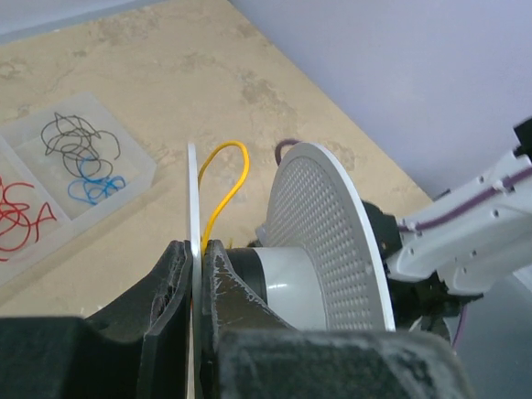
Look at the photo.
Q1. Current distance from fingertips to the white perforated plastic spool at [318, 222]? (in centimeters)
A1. It measures 6.4 cm.

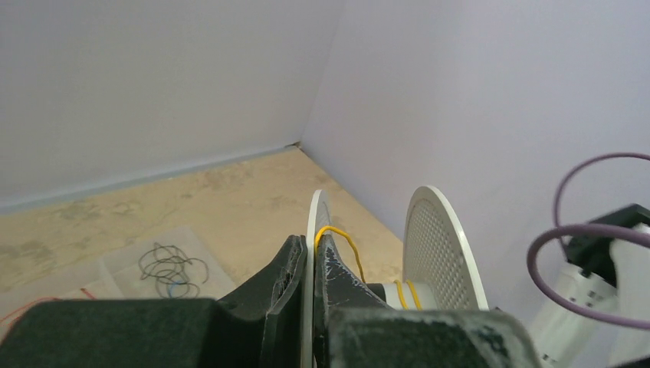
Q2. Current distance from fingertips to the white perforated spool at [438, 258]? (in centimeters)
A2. It measures 6.4 cm.

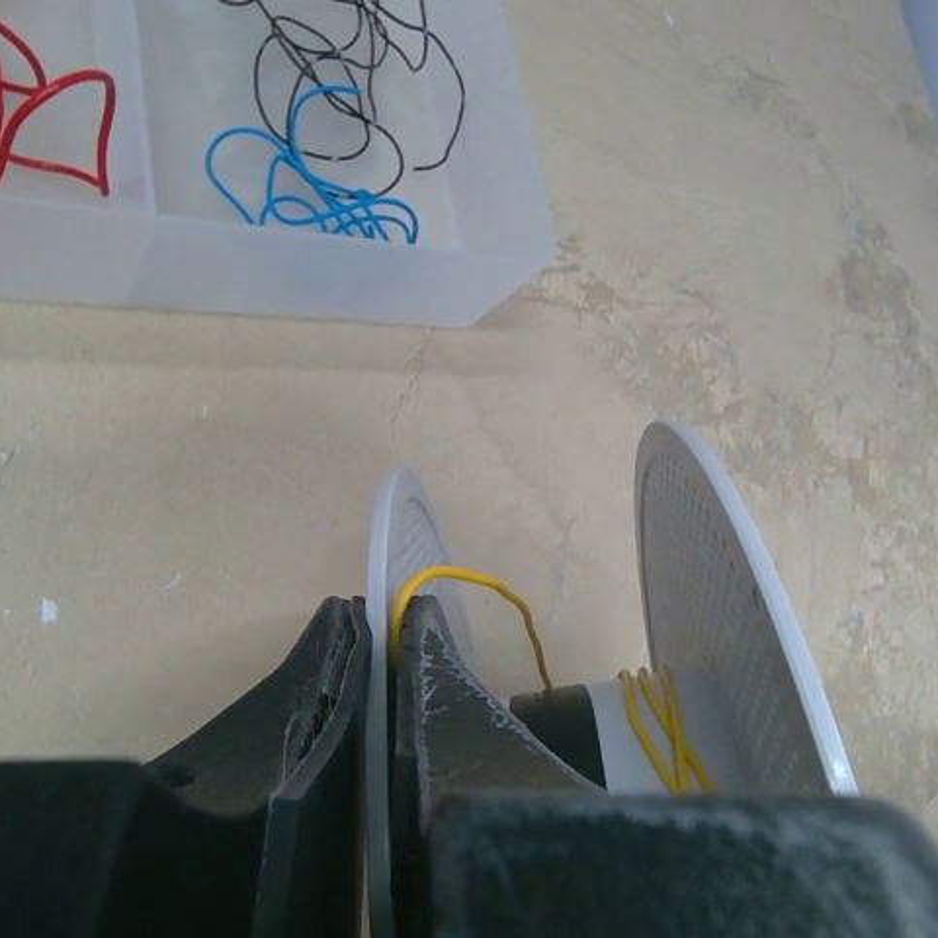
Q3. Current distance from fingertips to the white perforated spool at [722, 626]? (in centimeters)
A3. It measures 5.7 cm.

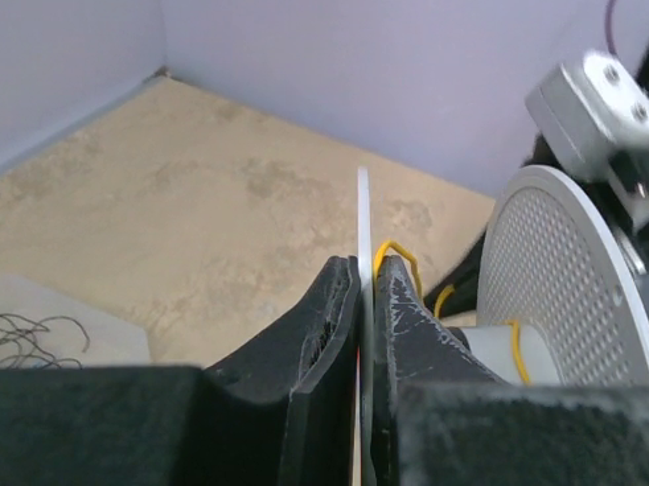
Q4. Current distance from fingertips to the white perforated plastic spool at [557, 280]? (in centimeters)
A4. It measures 5.9 cm.

